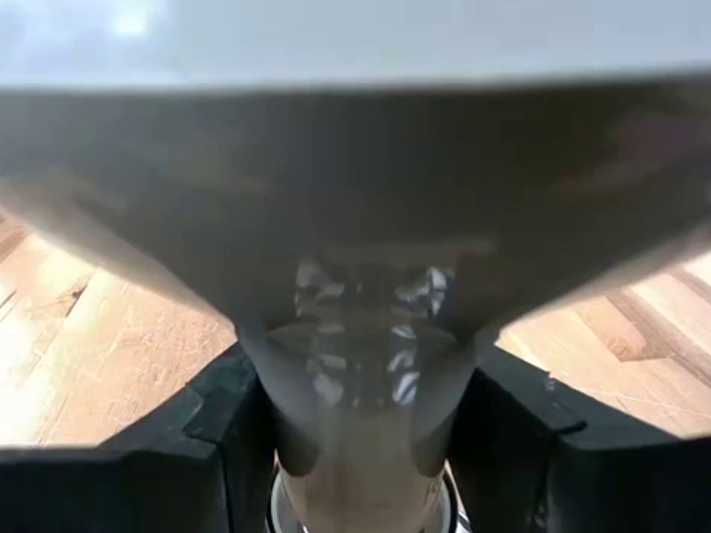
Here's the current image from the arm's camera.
Looking at this photo, is the point at column 639, row 409 or the point at column 691, row 504 farther from where the picture was taken? Answer in a sentence. The point at column 639, row 409, it's more distant.
Looking at this photo, is the point at column 19, row 410 or the point at column 279, row 415 farther from where the picture was taken? Answer in a sentence. The point at column 19, row 410, it's more distant.
Looking at this photo, is the point at column 634, row 335 or the point at column 403, row 461 farther from where the picture was taken? Answer in a sentence. The point at column 634, row 335, it's more distant.
how far the point at column 19, row 410 from the point at column 639, row 409
Round it. Tell me briefly. About 11 inches apart.
What distance is there between the point at column 252, row 105 and the point at column 634, row 335? Round it. Answer in a sentence. It comes to 11 inches.
